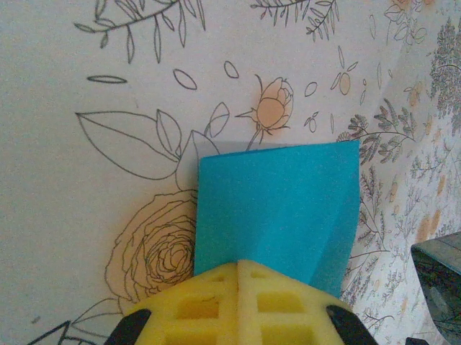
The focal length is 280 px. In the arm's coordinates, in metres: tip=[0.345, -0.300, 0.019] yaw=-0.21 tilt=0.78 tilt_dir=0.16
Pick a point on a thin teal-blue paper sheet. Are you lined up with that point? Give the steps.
Thin teal-blue paper sheet: pixel (273, 208)
Going straight down, the gripper lands at: (234, 273)
Gap right in the picture ≈ 0.017 m
Gap up in the picture ≈ 0.020 m
Picture right, in the arm's axes = (cos(yaw), sin(yaw)) = (cos(-0.21), sin(-0.21)) = (0.978, -0.208)
Picture up, in the arm's axes = (-sin(yaw), cos(yaw)) = (0.208, 0.978)
Move = gap right × picture right + gap up × picture up = 0.017 × (0.978, -0.208) + 0.020 × (0.208, 0.978) = (0.021, 0.016) m
Goal = tip + move = (0.345, -0.300) + (0.021, 0.016) = (0.366, -0.284) m
Distance to move = √(0.021² + 0.016²) = 0.026 m
Lined up (within 0.02 m)? 0.026 ≥ 0.02, so no
